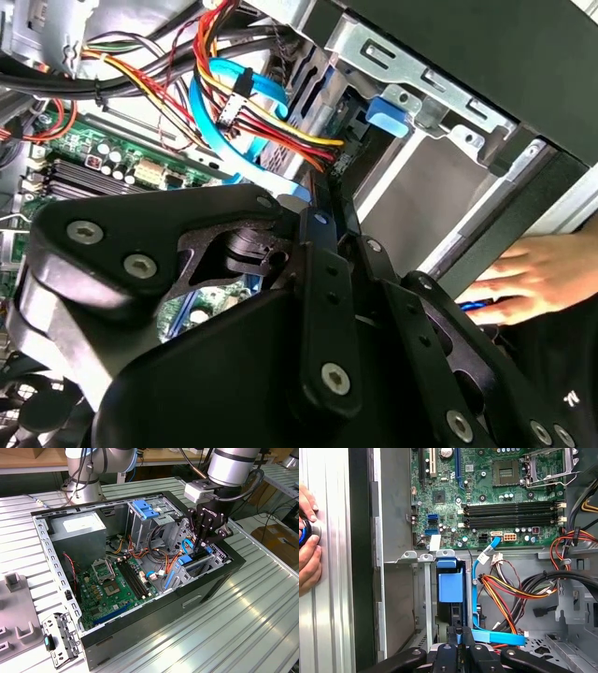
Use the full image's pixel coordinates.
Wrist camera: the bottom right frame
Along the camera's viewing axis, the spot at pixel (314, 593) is 0.365 m out.
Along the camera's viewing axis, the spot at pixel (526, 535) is 0.292 m out.
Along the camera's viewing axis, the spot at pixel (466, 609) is 0.177 m out.
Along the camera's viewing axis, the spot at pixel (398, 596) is 0.257 m out.
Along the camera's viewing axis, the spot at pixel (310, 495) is 0.350 m out.
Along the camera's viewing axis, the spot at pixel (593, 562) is 0.223 m out.
